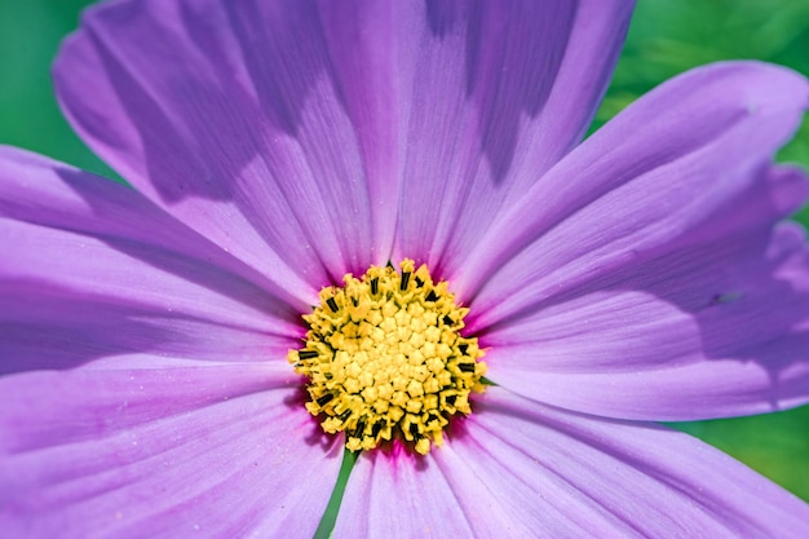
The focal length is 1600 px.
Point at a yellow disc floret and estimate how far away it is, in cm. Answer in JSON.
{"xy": [389, 359], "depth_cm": 12.3}
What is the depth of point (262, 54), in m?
0.110
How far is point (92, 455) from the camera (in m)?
0.114
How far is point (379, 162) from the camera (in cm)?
11.9
